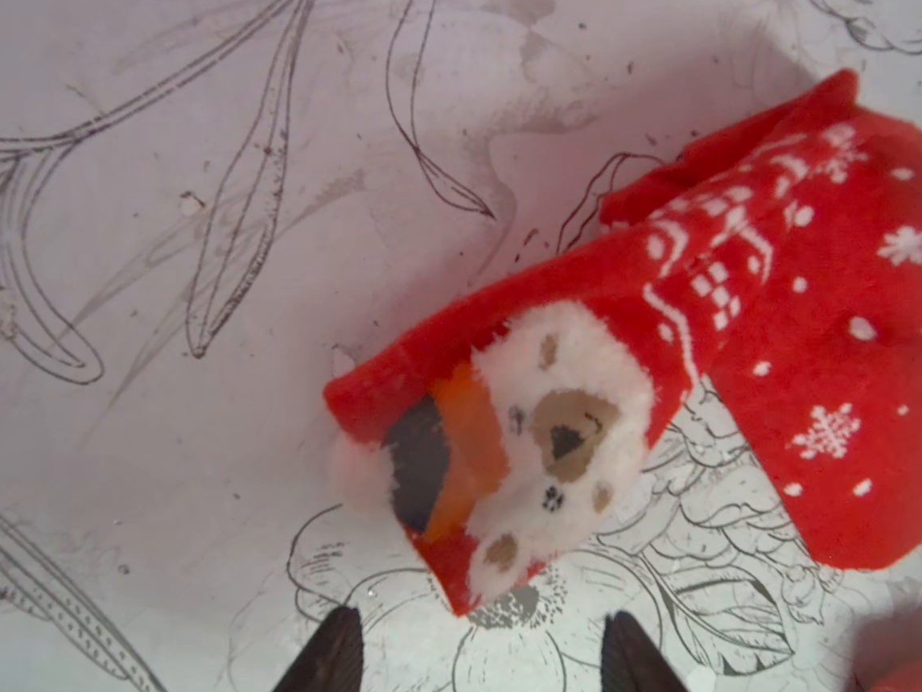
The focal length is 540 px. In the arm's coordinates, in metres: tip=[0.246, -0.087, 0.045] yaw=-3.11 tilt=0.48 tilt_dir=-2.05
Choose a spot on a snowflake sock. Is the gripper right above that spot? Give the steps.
Snowflake sock: pixel (792, 269)
Where the gripper would land: (464, 589)
Gap right in the picture ~ 0.090 m
Gap up in the picture ~ 0.063 m
Picture right, in the arm's axes = (cos(yaw), sin(yaw)) = (cos(-3.11), sin(-3.11)) = (-1.000, -0.032)
Picture up, in the arm's axes = (-sin(yaw), cos(yaw)) = (0.032, -1.000)
Move = gap right * picture right + gap up * picture up = 0.090 * (-1.000, -0.032) + 0.063 * (0.032, -1.000) = (-0.088, -0.066) m
Goal = tip + move = (0.246, -0.087) + (-0.088, -0.066) = (0.158, -0.153) m
Distance to move = sqrt((-0.088)**2 + (-0.066)**2) = 0.110 m
Lined up (within 0.02 m)? 0.110 >= 0.02, so no
